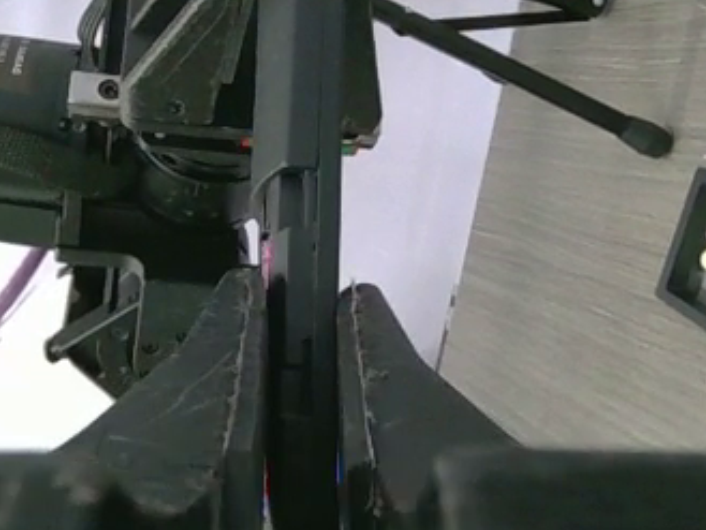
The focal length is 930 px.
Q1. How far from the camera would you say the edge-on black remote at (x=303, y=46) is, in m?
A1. 0.142 m

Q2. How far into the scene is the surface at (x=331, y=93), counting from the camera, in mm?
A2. 142 mm

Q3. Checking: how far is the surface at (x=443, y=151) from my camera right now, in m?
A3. 0.817 m

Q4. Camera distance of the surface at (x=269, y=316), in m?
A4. 0.129 m

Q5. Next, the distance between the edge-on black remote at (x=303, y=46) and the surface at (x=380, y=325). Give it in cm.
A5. 4.8 cm

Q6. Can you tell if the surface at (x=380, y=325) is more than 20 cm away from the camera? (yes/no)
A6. no

